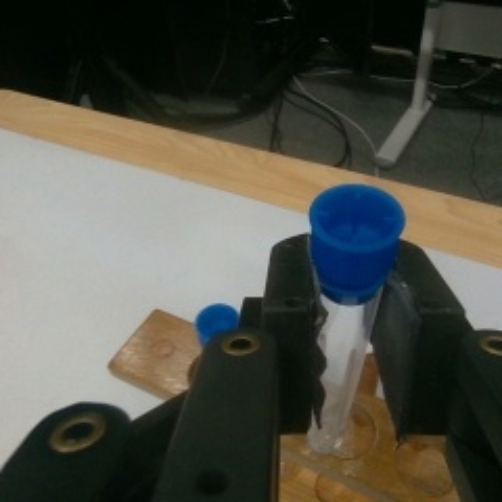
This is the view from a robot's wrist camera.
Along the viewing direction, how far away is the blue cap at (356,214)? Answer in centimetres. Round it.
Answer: 8 cm.
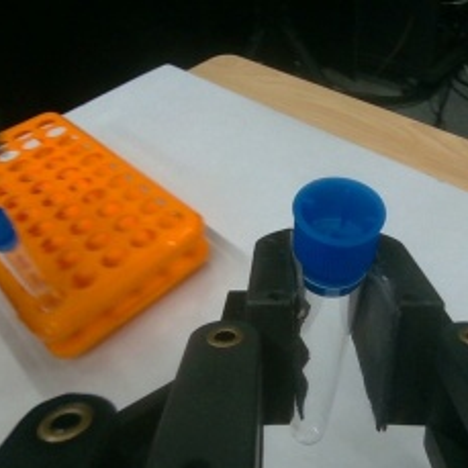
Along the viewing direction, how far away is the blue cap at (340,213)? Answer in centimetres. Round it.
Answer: 8 cm.
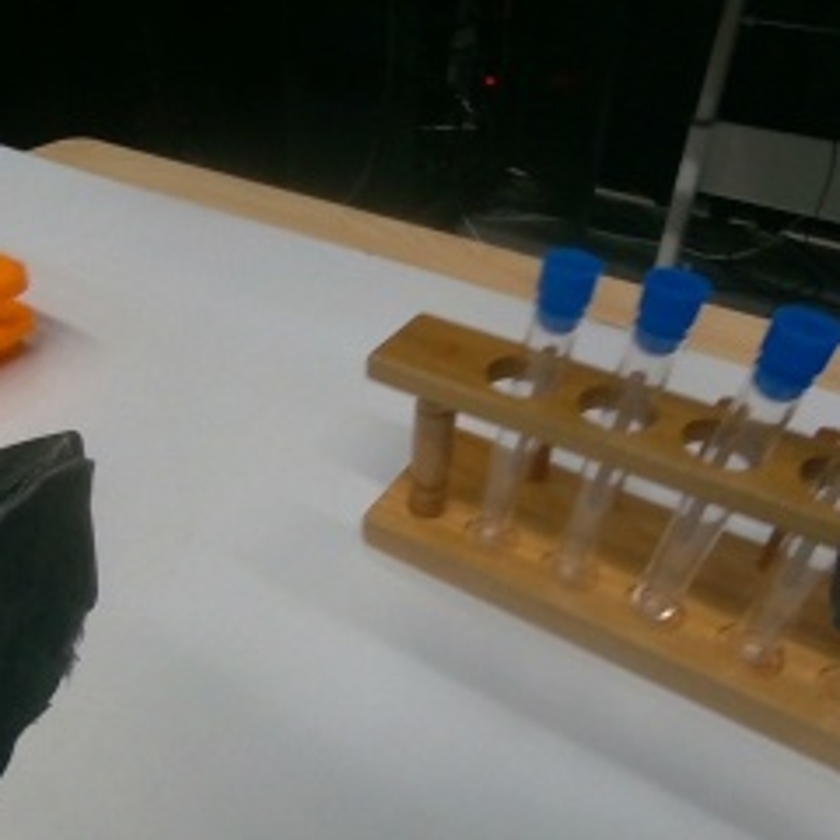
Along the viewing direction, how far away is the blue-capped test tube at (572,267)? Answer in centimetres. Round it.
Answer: 20 cm.
